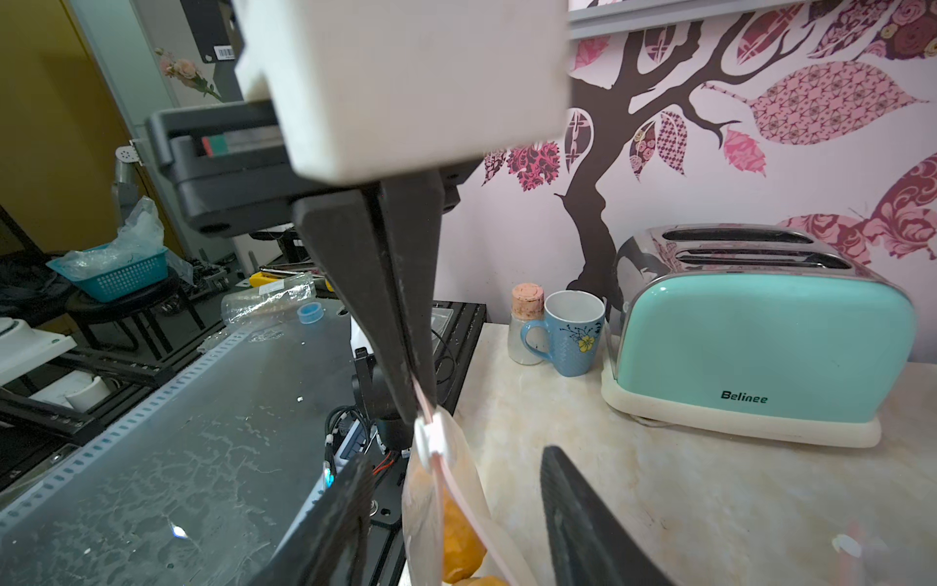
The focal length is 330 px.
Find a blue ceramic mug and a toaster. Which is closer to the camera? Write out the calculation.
Blue ceramic mug: pixel (568, 334), depth ≈ 45.2 cm
Toaster: pixel (761, 349), depth ≈ 34.2 cm
Comparison: 34.2 < 45.2
Answer: toaster
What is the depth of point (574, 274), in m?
0.610
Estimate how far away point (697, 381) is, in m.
0.378
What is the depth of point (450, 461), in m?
0.111
